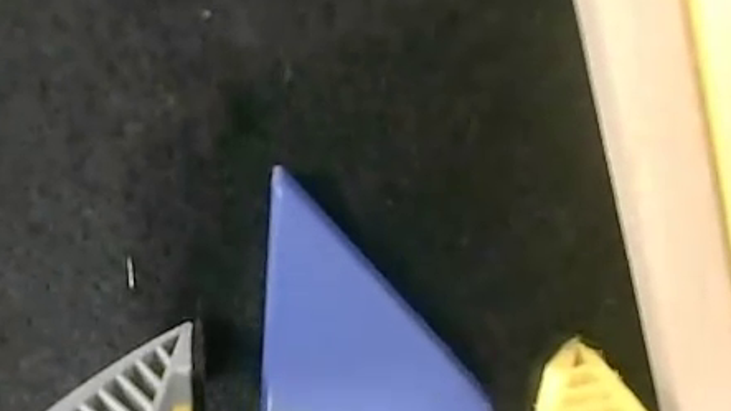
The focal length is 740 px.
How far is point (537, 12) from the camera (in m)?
0.107
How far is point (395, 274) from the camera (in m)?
0.119
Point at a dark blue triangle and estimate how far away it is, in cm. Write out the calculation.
Pixel: (342, 377)
Endpoints: (262, 371), (477, 383)
Apparent size = sqrt((477 - 262)^2 + (383 - 371)^2) = 215 px
True size: about 3.5 cm
Distance from the camera = focal length * true size / apparent size = 740 * 3.5 / 215 = 12.0 cm
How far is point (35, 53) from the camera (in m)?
0.120
